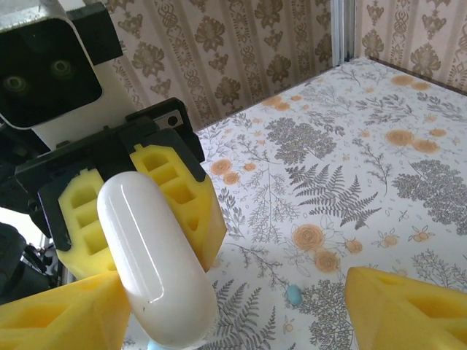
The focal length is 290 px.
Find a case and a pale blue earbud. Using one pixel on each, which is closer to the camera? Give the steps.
Case: at (153, 262), depth ~ 7.9 cm
Pale blue earbud: at (294, 294), depth ~ 32.0 cm
Depths: 7.9 < 32.0
Closer to the camera: case
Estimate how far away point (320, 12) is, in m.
0.67
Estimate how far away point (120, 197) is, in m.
0.09
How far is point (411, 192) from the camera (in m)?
0.39
